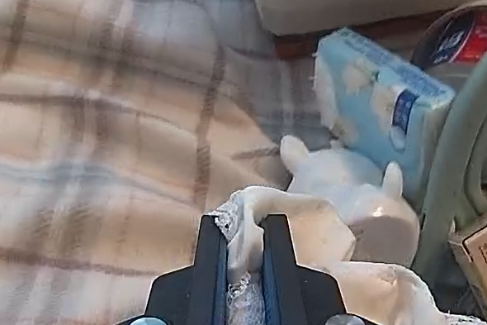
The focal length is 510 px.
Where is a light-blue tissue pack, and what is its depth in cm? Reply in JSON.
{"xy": [383, 107], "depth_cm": 19.8}
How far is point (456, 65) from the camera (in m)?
0.197
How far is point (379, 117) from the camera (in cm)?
20.1
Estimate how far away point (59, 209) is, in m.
0.174
